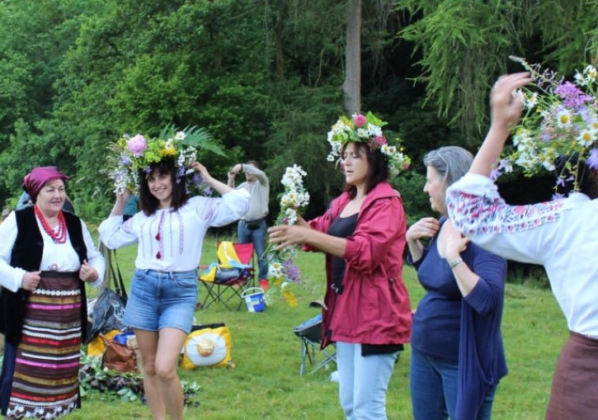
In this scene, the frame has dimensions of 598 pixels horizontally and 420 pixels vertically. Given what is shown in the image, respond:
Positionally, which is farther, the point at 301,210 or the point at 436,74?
the point at 436,74

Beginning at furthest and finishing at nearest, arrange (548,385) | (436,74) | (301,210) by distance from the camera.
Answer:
(436,74) → (548,385) → (301,210)

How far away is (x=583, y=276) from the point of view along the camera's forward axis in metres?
2.45

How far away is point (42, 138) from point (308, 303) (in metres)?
23.5

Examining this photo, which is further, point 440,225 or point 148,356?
point 148,356

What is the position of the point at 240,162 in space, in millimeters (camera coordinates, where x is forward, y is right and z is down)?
(24041, -1655, -1351)

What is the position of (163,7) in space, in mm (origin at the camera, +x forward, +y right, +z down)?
(25387, -4040, -6034)

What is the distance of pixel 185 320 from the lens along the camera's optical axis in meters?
5.05

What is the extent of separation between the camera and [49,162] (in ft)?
105

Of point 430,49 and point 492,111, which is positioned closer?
point 492,111

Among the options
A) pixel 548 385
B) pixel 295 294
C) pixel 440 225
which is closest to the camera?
pixel 440 225

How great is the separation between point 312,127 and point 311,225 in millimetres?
18952

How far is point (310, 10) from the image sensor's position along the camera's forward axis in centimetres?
2194

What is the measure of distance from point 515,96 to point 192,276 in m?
3.08

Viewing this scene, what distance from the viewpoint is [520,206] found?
8.61 feet

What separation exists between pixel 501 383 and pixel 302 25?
17.2 meters

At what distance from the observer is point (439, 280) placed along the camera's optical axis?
3.72 meters

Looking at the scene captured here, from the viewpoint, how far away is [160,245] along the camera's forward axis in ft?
16.7

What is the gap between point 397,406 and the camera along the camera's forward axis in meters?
6.39

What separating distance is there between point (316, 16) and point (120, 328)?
15.8 m

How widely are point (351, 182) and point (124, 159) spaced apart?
1.62 m

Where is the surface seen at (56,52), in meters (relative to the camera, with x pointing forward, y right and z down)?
(36.47, -10.43, -6.77)

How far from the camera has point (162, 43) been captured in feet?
80.9
